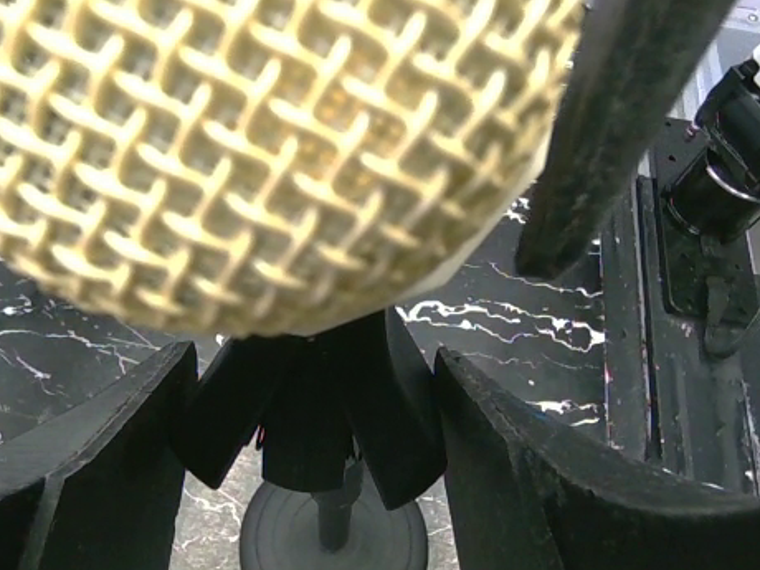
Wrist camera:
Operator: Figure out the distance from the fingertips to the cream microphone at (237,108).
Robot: 3.8 inches
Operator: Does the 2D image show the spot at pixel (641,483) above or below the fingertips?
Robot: below
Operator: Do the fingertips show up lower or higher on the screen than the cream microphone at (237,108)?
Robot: lower
